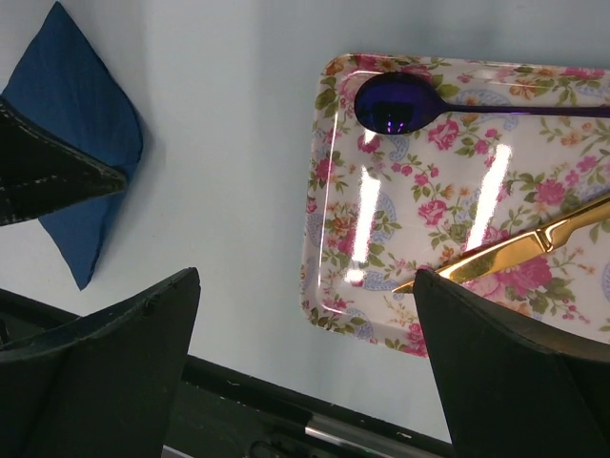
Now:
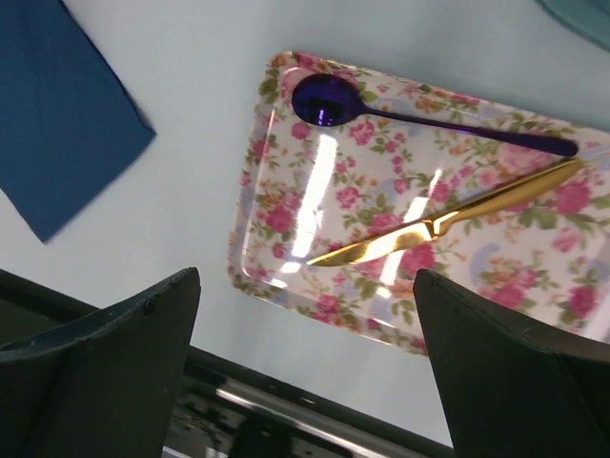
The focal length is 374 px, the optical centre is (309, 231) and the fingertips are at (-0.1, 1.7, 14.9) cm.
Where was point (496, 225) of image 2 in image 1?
out of view
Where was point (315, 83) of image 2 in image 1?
[378, 85]
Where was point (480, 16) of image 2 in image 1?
out of view
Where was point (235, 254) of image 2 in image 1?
[309, 287]
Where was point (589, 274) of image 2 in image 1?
out of view
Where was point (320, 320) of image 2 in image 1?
[413, 353]
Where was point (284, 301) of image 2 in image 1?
[369, 335]
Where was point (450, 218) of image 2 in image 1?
[565, 225]
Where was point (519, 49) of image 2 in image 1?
out of view
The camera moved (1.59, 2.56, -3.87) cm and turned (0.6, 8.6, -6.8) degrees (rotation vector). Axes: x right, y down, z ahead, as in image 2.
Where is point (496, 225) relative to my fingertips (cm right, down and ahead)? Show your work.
In image 1: out of view, so can't triangulate
Depth ~ 29.2 cm
Right of the camera ~ 14.8 cm
Down from the camera ~ -0.5 cm
Offset = (right, down, depth) - fingertips = (14.8, -0.5, 29.2) - (-0.1, 1.7, 14.9) = (14.9, -2.2, 14.3) cm
Would closing now pinch that exact spot? no
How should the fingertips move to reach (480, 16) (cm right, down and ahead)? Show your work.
In image 1: out of view, so can't triangulate
Depth ~ 25.5 cm
Right of the camera ~ 11.9 cm
Down from the camera ~ -14.8 cm
Offset = (right, down, depth) - fingertips = (11.9, -14.8, 25.5) - (-0.1, 1.7, 14.9) = (12.0, -16.5, 10.6) cm
Would closing now pinch that exact spot? no
